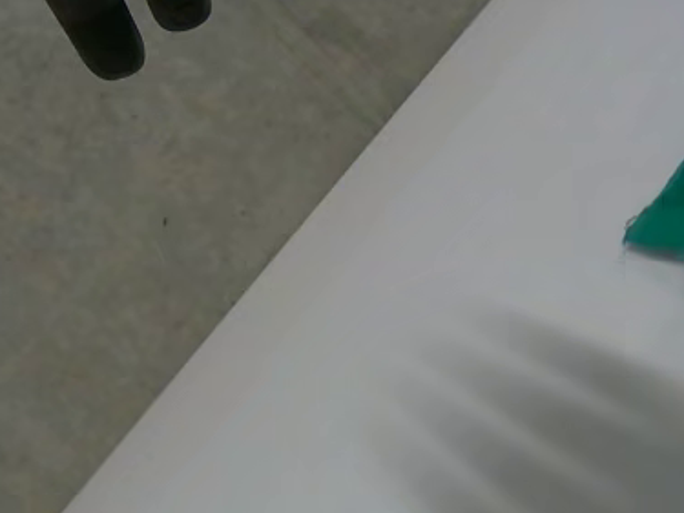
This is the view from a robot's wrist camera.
What's the camera depth reading for the spot at pixel <177, 459> (mm)? A rough figure will do. Number only.
=> 533
Say how far the spot at pixel <673, 52> is from the spot at pixel <498, 68>. Answer in mm. A rough figure will do. Number only.
=> 207
What's the front-to-back distance from the spot at pixel <673, 52> to the spot at pixel <155, 183>, relative to the camera (mm)? A rough figure will do. Number only.
=> 282
For this image, determine the depth of the spot at pixel <633, 325>. Answer in mm. A rough figure will do. Number only.
=> 270
Need to know if the spot at pixel <498, 68> is further from the camera than the spot at pixel <673, 156>.
=> yes
So how far is the spot at pixel <349, 236> from the spot at pixel <673, 156> (mm)? A rough figure will do. Number only.
=> 298
How far from the camera would you say the spot at pixel <349, 236> is (mm)? A rough figure will do. Number only.
=> 576
The spot at pixel <155, 183> is how far from the spot at pixel <633, 325> (mm)? A rough figure will do. Number only.
=> 487
